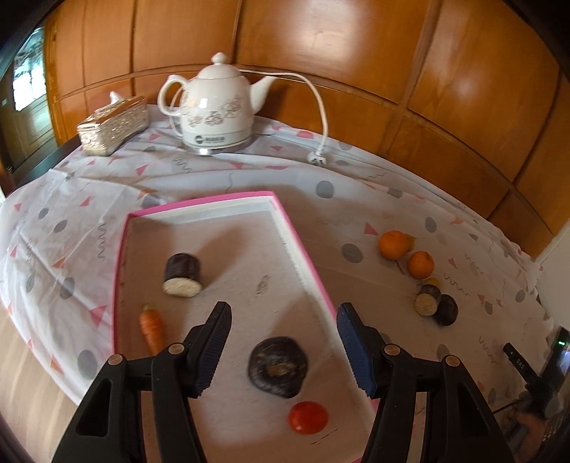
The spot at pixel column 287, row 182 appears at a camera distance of 320 mm.
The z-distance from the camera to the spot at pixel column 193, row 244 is 233 mm.
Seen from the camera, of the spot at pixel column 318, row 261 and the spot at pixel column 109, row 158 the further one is the spot at pixel column 109, row 158.
